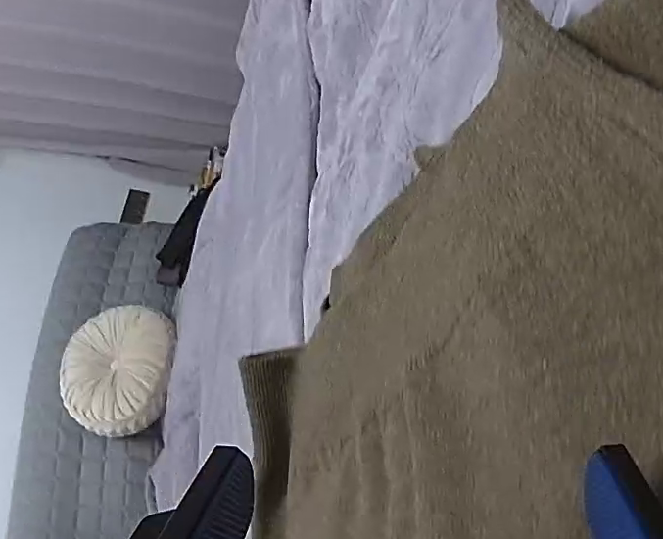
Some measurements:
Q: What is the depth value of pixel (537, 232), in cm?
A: About 17.6 centimetres
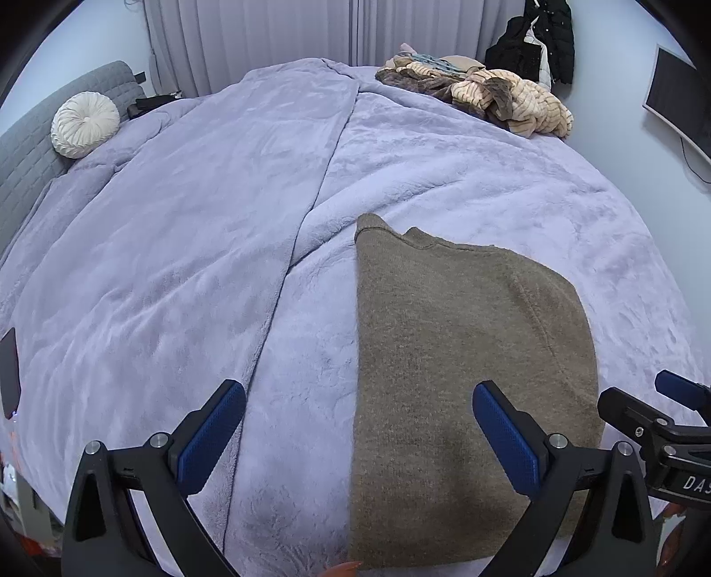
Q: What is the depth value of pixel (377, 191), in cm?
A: About 34.1 centimetres
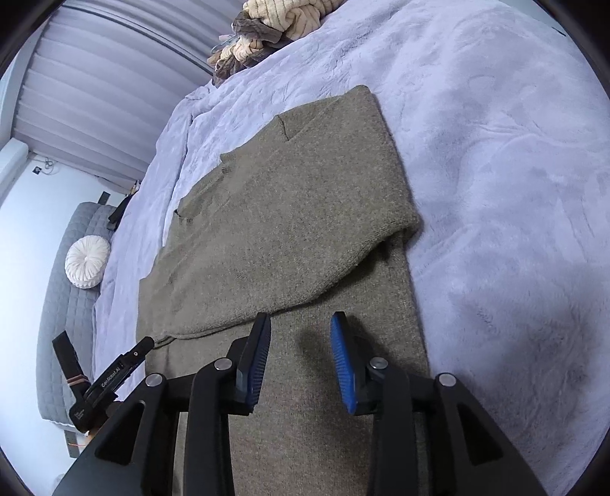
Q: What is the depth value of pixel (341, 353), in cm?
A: About 8.3 centimetres
